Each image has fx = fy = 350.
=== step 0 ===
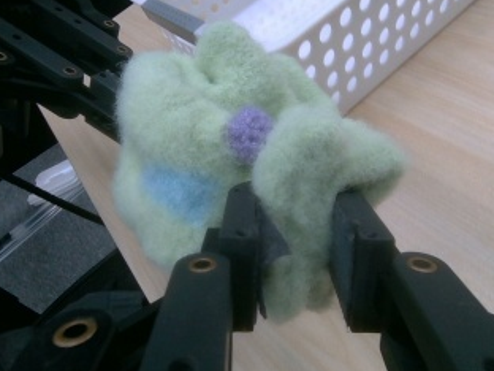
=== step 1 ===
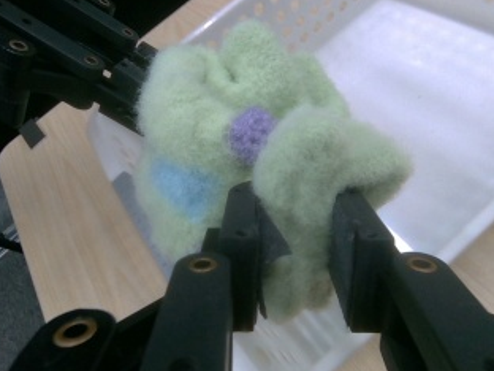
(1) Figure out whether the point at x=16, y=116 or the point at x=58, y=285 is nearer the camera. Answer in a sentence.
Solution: Comparing the point at x=58, y=285 and the point at x=16, y=116, the smaller distance from the camera belongs to the point at x=16, y=116.
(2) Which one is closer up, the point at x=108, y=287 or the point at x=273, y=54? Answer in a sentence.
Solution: Comparing the point at x=108, y=287 and the point at x=273, y=54, the smaller distance from the camera belongs to the point at x=273, y=54.
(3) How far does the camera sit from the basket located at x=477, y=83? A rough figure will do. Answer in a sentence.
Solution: The distance from the camera to the basket located at x=477, y=83 comes out to 24 cm.
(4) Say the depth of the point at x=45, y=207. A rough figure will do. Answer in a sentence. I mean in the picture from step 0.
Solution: In camera coordinates, the point at x=45, y=207 has a depth of 138 cm.
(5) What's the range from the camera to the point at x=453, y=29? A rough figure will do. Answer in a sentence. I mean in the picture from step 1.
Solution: The point at x=453, y=29 sits 27 cm from the camera.
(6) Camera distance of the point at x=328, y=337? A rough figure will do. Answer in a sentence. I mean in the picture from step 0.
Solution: Seen from the camera, the point at x=328, y=337 lies at a depth of 16 cm.
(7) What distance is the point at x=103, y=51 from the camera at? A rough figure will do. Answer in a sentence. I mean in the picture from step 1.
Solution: The depth at the point at x=103, y=51 is 17 cm.
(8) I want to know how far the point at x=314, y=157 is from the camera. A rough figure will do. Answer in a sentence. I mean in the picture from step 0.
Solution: The camera is separated from the point at x=314, y=157 by 8 cm.
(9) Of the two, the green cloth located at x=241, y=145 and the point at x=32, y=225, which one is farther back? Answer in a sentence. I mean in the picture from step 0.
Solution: Between the green cloth located at x=241, y=145 and the point at x=32, y=225, the object deeper in the scene is the point at x=32, y=225.
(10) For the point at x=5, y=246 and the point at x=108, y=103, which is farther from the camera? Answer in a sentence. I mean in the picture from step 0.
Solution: Depth comparison of the point at x=5, y=246 and the point at x=108, y=103: the farther is the point at x=5, y=246.
